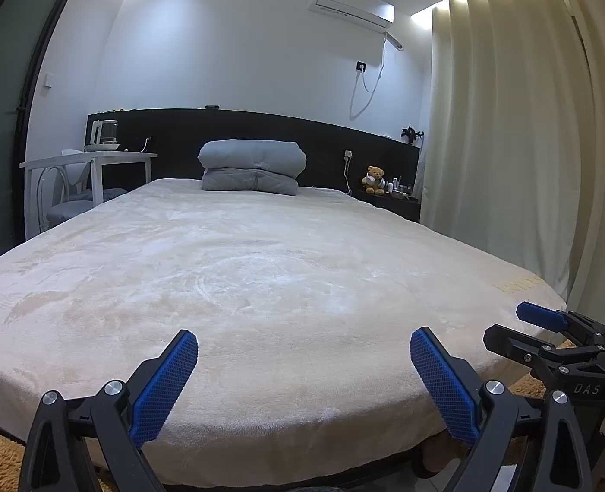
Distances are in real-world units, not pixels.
Pixel (97, 334) lies at a distance from pixel (409, 204) of about 2345 mm.
Pixel (385, 366) is at a depth of 279 mm.
Taking depth into account, pixel (477, 267) and pixel (272, 371) are 636 mm apart.
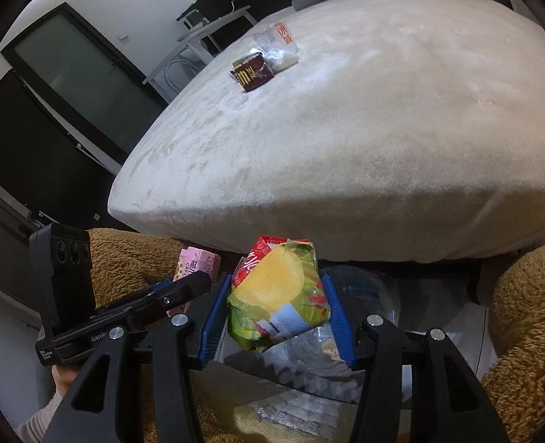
Pixel (339, 143) lies at a distance from pixel (406, 378) of about 327 mm.
Pixel (406, 378) is at a depth of 214 mm.
Taking depth into account, pixel (275, 54) and pixel (418, 305) are 607 mm apart.
